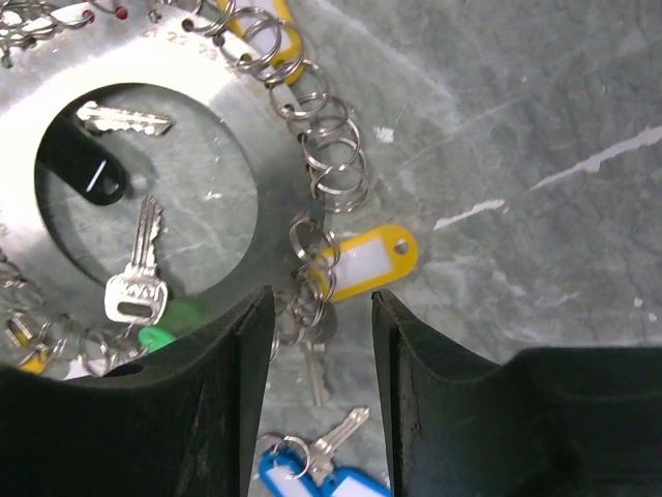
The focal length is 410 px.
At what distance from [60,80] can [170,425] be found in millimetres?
149

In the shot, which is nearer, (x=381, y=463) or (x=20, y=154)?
(x=20, y=154)

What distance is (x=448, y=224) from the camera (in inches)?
6.77

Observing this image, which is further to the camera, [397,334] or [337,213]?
[337,213]

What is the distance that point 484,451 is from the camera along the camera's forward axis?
0.156 ft

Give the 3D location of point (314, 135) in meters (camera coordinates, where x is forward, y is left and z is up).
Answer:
(0.162, 0.009, 0.044)

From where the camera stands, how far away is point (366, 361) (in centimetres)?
18.7

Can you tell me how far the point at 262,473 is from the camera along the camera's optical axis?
197 millimetres

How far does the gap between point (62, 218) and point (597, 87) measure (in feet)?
0.738

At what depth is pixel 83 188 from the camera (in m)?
0.156

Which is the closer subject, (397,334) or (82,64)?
(397,334)

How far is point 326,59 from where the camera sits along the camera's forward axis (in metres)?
0.156

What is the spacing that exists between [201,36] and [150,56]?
0.066 ft

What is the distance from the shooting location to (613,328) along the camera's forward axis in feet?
0.606

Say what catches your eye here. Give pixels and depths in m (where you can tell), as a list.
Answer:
- large silvery-grey metal keyring (259, 124)
- small black tag (89, 171): 0.154 m
- yellow-tagged key (364, 255): 0.167 m
- loose silver key (137, 280): 0.174 m

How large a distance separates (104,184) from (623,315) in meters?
0.228

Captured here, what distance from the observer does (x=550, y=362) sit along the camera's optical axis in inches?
1.53

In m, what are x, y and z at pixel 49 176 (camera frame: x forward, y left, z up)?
(0.165, 0.119, 0.028)
